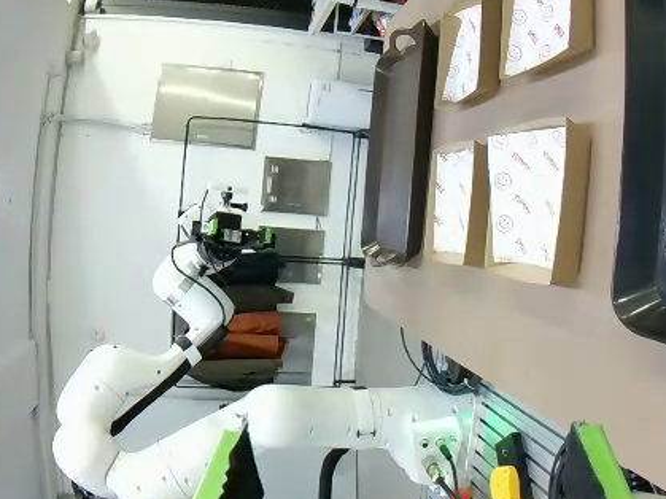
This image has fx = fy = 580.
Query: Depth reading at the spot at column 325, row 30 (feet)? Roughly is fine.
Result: 15 ft
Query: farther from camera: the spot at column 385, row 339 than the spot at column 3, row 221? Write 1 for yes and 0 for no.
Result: 1
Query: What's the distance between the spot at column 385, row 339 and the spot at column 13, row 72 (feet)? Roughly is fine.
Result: 10 ft
